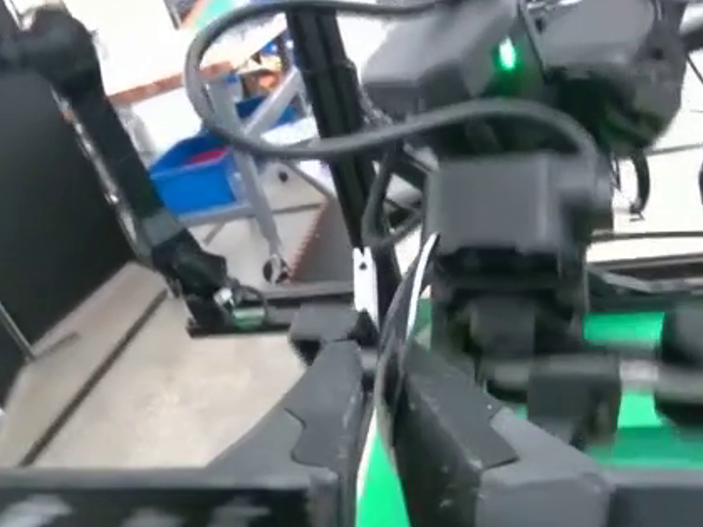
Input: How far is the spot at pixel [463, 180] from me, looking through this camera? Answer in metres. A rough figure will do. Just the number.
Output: 0.19
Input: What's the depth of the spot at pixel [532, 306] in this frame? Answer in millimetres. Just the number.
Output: 215
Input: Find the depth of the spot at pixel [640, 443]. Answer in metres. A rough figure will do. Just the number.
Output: 0.39
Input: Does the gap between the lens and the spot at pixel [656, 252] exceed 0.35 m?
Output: yep
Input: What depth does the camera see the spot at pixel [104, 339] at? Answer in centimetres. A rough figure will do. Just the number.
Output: 226
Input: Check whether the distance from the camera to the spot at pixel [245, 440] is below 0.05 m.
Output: nope
